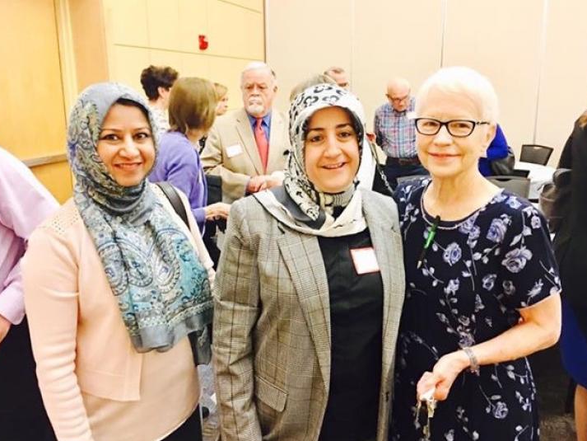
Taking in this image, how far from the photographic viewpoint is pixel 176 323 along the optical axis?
1.30 meters

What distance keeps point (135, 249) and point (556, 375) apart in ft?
8.75

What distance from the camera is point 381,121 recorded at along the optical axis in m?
5.69

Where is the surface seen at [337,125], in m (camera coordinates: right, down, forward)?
(0.10, -0.22, 1.22)

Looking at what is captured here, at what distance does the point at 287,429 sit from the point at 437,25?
650 cm

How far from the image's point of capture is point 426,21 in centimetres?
676

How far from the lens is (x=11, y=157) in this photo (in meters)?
1.49

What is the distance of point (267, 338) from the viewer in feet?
4.15

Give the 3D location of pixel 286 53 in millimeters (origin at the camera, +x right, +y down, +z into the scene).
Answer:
(-104, -2391, 7529)

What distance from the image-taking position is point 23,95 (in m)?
3.84

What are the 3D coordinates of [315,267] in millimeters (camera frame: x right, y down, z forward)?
(52, 108, 1208)

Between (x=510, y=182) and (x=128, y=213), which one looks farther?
(x=510, y=182)

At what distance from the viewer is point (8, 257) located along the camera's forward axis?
4.98 ft

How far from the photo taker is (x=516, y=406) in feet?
4.09

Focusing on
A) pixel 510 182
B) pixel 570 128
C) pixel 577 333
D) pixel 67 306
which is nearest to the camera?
pixel 67 306

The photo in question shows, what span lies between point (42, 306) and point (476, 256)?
3.20 feet

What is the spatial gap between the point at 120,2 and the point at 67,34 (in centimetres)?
53

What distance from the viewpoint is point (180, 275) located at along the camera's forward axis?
135 centimetres

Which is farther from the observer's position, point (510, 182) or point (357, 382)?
point (510, 182)

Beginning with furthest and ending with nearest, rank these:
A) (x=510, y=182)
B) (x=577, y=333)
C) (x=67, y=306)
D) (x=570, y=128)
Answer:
1. (x=570, y=128)
2. (x=510, y=182)
3. (x=577, y=333)
4. (x=67, y=306)

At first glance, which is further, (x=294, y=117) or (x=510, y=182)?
(x=510, y=182)

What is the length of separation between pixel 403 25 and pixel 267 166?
4.73 meters

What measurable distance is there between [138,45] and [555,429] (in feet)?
14.2
